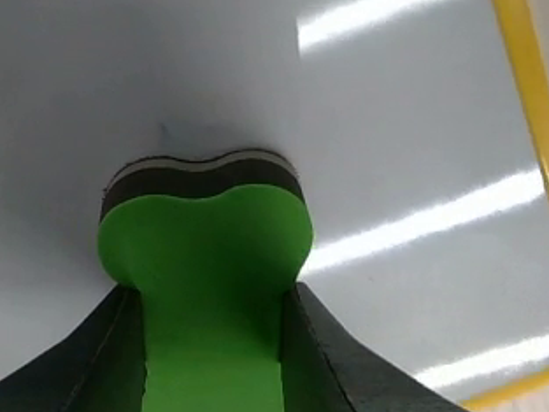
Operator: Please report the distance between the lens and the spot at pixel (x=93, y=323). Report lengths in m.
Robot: 0.112 meters
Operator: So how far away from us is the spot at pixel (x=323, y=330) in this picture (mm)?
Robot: 111 millimeters
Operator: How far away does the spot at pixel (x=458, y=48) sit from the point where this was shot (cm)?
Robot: 13.9 centimeters
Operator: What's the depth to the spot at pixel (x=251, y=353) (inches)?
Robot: 5.8 inches
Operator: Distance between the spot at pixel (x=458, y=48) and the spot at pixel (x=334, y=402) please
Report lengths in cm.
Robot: 8.4 centimeters
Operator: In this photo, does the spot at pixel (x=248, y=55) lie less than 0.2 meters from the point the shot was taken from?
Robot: Yes
